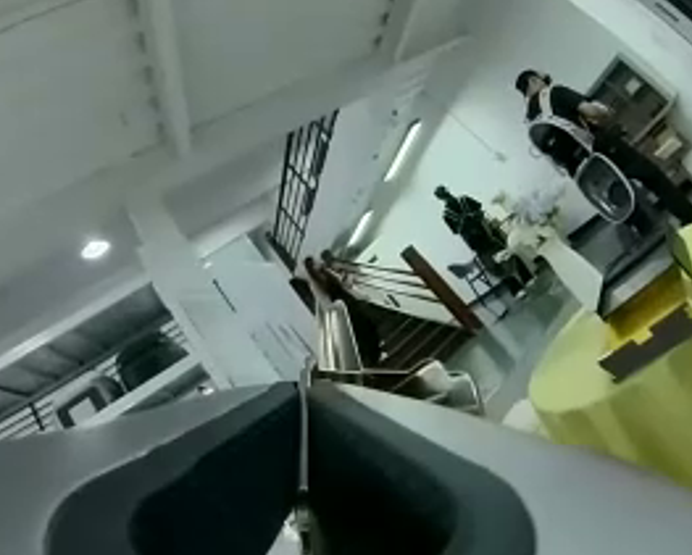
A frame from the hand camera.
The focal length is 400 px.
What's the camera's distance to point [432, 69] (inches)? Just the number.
183.0
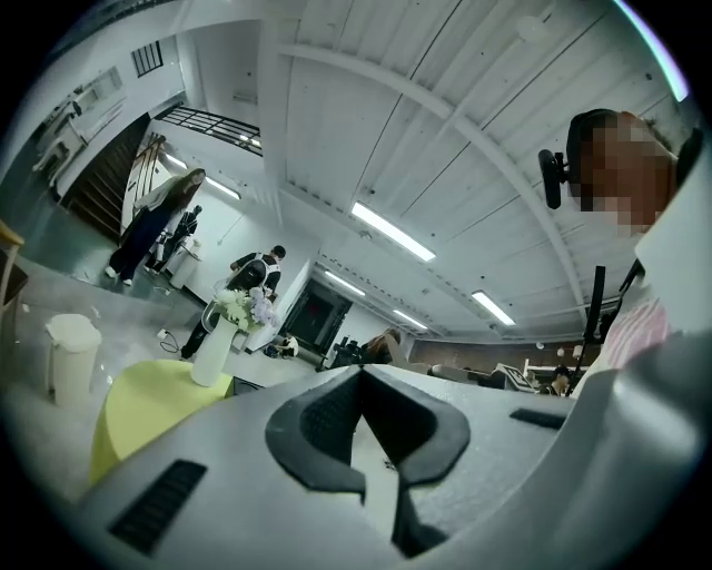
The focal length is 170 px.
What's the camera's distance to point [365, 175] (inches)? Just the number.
79.3
